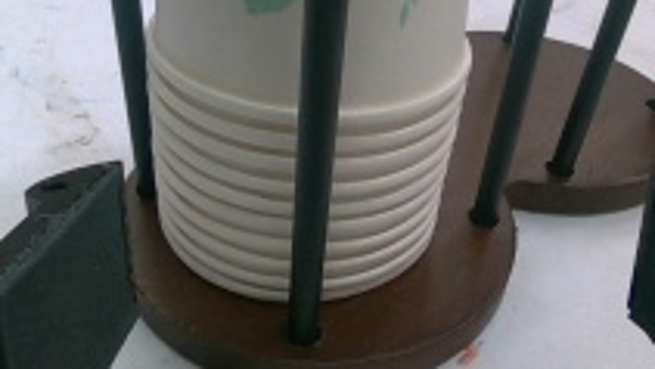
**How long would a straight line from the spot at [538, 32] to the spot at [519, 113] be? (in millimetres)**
20

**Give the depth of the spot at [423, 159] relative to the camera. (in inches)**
5.7

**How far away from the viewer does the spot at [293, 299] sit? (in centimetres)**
13.7

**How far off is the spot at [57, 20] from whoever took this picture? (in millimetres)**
293

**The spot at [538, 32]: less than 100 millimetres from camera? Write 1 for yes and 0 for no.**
0

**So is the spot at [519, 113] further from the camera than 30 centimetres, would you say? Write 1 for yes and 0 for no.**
0

